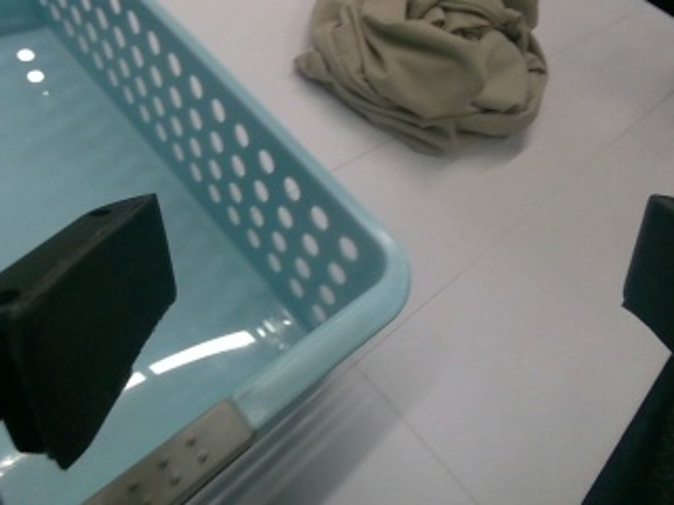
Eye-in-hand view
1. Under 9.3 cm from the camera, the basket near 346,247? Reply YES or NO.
NO
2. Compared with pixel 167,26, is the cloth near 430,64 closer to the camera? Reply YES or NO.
NO
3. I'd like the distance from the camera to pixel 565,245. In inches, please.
10.5 in
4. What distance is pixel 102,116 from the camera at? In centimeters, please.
25.1 cm
